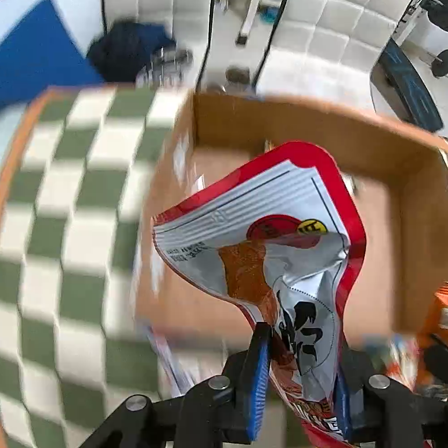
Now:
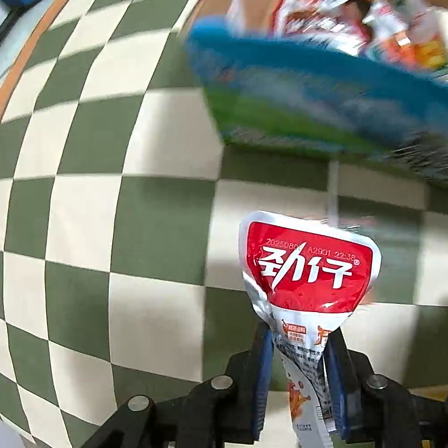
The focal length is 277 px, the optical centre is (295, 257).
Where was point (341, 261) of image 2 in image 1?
hidden
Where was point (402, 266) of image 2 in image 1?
hidden
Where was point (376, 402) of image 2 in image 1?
on the gripper
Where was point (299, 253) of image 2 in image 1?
hidden
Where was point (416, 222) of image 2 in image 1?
hidden
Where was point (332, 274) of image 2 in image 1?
hidden
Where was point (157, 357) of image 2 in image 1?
hidden
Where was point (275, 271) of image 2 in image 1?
hidden
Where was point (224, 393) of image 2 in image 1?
on the gripper
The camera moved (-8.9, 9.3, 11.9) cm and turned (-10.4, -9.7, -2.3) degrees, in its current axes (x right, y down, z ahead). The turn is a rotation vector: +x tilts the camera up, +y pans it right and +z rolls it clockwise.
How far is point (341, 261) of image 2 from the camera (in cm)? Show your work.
Same point in image 1: hidden, so can't triangulate
Estimated depth ~ 11.4 cm
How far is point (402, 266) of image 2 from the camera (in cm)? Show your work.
Same point in image 1: hidden, so can't triangulate
Estimated depth ~ 21.0 cm
